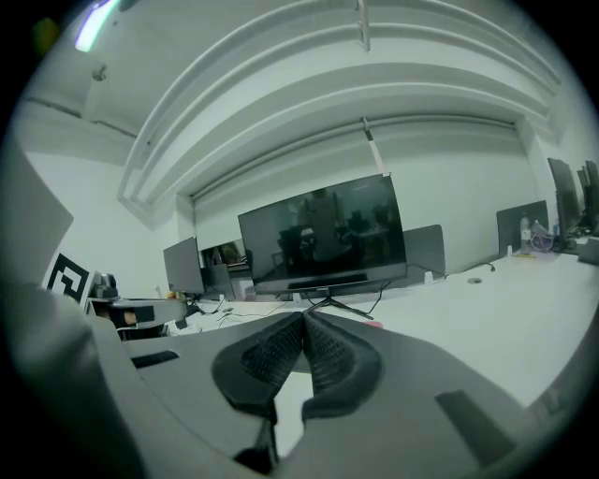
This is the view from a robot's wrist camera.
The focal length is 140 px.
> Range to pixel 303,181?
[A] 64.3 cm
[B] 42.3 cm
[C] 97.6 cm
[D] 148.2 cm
C
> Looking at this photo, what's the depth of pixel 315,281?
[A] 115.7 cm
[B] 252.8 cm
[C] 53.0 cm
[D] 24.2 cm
C
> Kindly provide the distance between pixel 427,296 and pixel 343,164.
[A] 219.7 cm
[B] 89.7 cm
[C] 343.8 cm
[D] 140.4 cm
B
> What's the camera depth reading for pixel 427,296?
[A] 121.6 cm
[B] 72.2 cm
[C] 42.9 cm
C
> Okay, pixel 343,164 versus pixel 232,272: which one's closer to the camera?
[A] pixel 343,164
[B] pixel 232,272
A
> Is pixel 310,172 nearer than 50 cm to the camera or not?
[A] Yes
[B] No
B
